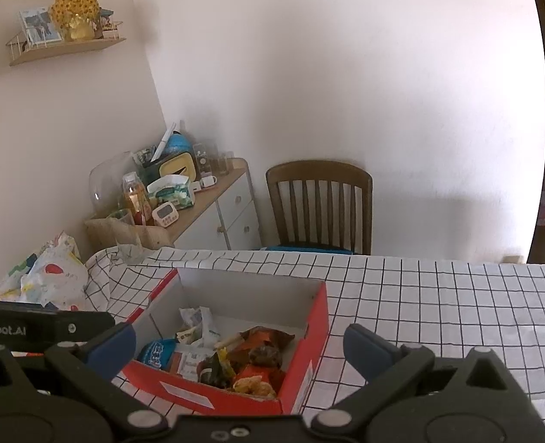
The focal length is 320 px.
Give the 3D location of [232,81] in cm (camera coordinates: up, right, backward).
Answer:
(54.5, -14.4, -115.4)

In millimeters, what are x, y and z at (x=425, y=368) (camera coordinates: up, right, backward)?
(-38, 42, -73)

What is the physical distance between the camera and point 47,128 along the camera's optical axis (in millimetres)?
760

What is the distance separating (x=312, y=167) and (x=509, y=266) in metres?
0.80

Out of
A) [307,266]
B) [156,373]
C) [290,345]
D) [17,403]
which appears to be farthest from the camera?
[307,266]

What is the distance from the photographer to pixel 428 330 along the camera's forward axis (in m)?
0.45

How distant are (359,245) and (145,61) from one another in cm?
115.4

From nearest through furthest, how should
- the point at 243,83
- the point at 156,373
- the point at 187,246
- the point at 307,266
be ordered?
the point at 156,373, the point at 307,266, the point at 187,246, the point at 243,83

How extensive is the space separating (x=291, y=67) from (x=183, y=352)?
3.303 ft

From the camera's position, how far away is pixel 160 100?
126.9 centimetres

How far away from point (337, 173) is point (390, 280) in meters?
0.64

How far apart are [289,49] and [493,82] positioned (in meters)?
0.74

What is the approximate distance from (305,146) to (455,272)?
0.79 metres

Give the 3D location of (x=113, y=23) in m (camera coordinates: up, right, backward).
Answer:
(0.706, -0.520, -0.860)

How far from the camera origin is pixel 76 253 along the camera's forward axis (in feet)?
2.57

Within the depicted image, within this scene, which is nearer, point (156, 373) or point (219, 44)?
point (156, 373)

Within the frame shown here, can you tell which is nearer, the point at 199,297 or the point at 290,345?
the point at 290,345

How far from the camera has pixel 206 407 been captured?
356 millimetres

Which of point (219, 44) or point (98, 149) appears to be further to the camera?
point (219, 44)

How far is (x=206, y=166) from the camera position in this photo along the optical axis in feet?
4.05

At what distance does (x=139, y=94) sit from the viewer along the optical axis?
1.15m

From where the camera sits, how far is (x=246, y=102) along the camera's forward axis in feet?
3.87

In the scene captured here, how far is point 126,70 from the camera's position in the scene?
1069mm
